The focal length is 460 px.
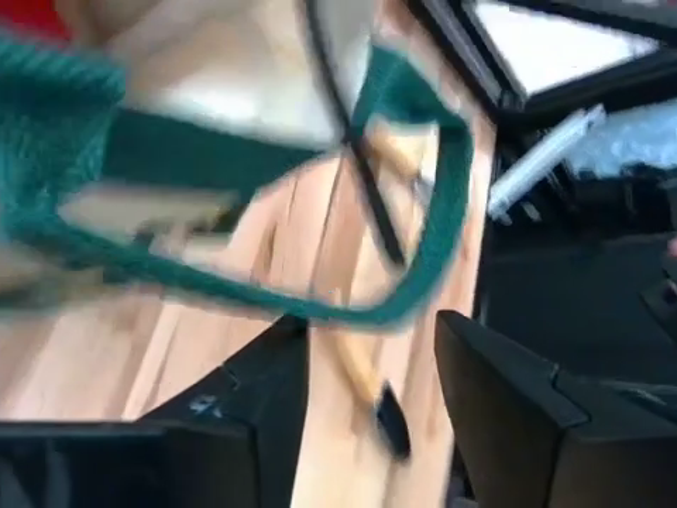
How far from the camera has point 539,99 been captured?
0.525m

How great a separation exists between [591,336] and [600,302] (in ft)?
0.509

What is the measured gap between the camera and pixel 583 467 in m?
0.054

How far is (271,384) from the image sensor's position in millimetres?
69

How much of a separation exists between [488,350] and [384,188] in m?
0.315

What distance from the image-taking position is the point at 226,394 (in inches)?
2.57

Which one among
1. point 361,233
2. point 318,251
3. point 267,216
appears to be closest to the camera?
point 267,216

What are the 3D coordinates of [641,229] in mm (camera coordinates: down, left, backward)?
(-36, -442, -670)

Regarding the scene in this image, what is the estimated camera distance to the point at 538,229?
729 mm

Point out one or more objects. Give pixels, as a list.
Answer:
- green loop handle [232, 288]

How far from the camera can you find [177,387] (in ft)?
0.774

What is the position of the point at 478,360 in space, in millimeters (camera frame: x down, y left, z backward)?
(19, -24, -80)

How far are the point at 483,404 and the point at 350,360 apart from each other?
0.260 meters

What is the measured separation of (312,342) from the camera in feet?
1.020

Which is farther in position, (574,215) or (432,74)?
(574,215)

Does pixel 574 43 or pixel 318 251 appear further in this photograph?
pixel 574 43

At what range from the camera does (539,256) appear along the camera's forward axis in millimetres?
2260

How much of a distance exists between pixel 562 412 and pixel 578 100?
523 millimetres
